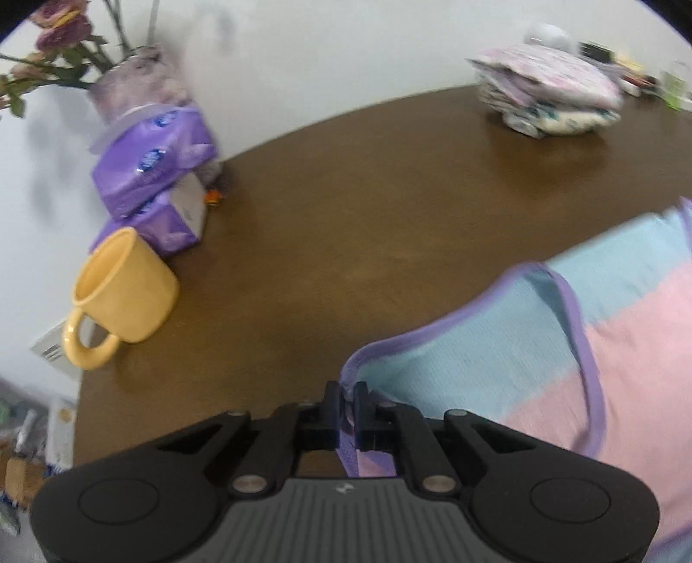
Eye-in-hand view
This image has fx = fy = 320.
Looking at point <362, 395> and the flower vase @ <129, 86>, what sits nearer the lens is point <362, 395>.
The distance between the lens and the yellow mug @ <121, 294> is 0.24 m.
Of point <250, 309> and point <230, 181>, the camera is farther from point <230, 181>.
Measured from the camera, point <418, 125> is 0.37 m away.
The flower vase @ <129, 86> and the yellow mug @ <121, 294> sit about 0.27 m from each other.
Point <536, 186> has a depth from the camera of 0.26 m.
